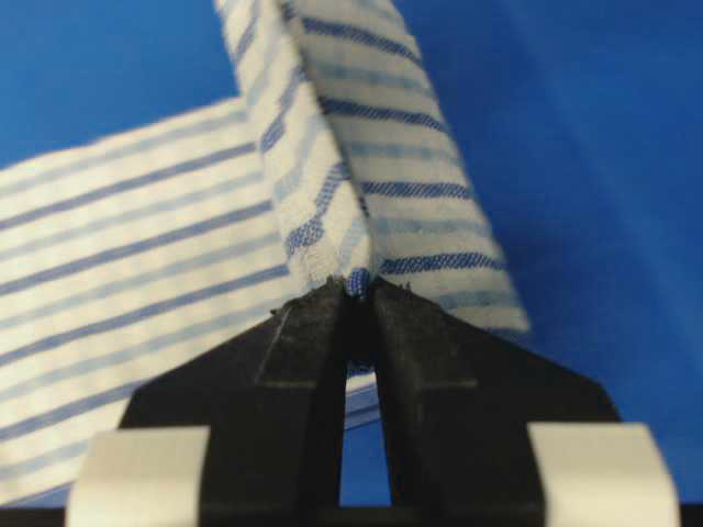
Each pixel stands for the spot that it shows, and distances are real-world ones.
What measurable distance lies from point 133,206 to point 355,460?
126mm

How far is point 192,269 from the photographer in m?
0.260

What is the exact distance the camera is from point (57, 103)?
0.298 m

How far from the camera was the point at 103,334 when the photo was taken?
25.6cm

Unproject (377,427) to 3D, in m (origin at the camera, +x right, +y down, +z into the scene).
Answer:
(0.010, 0.053, 0.244)

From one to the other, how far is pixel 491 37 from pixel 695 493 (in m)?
0.182

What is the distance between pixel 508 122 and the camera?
27.3cm

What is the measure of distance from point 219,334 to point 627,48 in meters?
0.190

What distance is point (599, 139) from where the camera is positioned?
0.266 meters

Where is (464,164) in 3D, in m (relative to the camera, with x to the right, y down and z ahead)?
(0.044, -0.041, 0.269)

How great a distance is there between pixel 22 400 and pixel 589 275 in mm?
204

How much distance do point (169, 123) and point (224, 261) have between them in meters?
0.065

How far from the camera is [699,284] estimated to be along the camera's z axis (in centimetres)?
24.4

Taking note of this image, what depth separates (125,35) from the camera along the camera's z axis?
1.001ft

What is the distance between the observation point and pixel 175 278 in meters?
0.260

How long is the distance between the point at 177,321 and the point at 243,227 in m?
0.041

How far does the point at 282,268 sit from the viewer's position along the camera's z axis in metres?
0.257

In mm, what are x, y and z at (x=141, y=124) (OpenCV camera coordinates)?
(-83, -60, 289)
